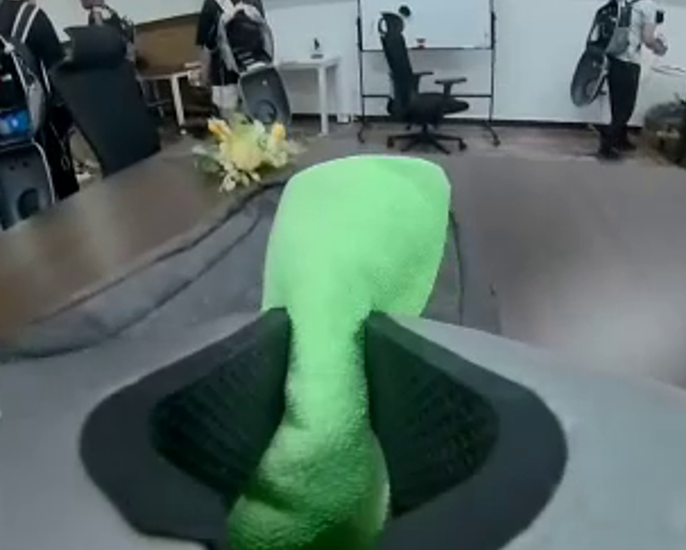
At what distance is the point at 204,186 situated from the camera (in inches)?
23.27

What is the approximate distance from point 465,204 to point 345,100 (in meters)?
3.289

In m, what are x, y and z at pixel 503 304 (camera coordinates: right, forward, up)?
(0.157, 0.336, -0.035)

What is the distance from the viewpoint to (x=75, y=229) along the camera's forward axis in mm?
470

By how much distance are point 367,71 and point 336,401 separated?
11.396ft

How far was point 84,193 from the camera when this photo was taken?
57.8cm

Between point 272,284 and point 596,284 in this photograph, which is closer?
point 272,284

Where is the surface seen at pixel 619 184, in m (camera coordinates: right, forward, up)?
(0.490, 0.505, 0.120)

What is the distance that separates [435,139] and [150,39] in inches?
153.40

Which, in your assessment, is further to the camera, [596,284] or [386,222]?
[596,284]

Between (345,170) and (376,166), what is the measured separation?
0.011 m

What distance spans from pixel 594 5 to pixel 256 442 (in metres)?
3.727

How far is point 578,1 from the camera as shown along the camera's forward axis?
2.012 meters

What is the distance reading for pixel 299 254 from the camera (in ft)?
0.362

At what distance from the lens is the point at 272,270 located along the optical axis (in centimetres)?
11.7

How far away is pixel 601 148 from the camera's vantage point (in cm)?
234.0

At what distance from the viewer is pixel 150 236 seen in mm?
456

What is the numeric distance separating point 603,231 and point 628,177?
9.19 inches

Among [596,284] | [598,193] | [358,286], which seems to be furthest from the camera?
[598,193]

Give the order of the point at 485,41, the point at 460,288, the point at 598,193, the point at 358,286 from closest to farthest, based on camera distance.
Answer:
the point at 358,286 → the point at 460,288 → the point at 598,193 → the point at 485,41

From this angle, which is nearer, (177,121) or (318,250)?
(318,250)

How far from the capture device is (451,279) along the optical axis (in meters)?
0.298

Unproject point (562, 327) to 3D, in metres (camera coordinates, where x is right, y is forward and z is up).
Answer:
(0.201, 0.305, -0.059)
